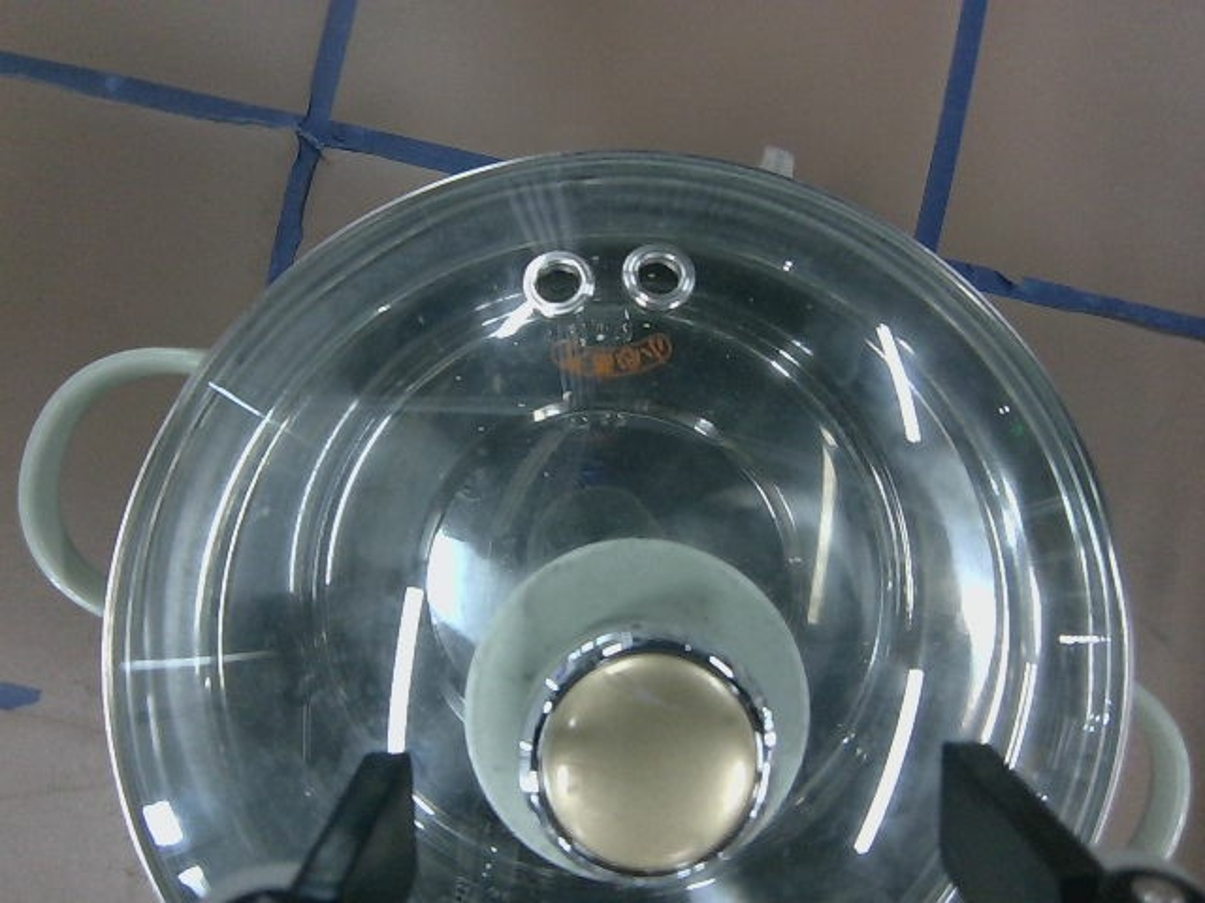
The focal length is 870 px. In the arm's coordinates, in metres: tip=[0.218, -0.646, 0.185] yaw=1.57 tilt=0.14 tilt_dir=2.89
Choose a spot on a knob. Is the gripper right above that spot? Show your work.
Knob: at (652, 757)
Going straight down, the gripper lands at: (672, 772)
Gap right in the picture ≈ -0.005 m
Gap up in the picture ≈ 0.008 m
Picture right, in the arm's axes = (cos(yaw), sin(yaw)) = (cos(1.57), sin(1.57)) = (0.001, 1.000)
Picture up, in the arm's axes = (-sin(yaw), cos(yaw)) = (-1.000, 0.001)
Move = gap right × picture right + gap up × picture up = -0.005 × (0.001, 1.000) + 0.008 × (-1.000, 0.001) = (-0.008, -0.005) m
Target = tip + move = (0.218, -0.646) + (-0.008, -0.005) = (0.210, -0.651) m
Length of the move = √((-0.008)² + (-0.005)²) = 0.009 m
Lined up (within 0.02 m)? 0.009 < 0.02, so yes
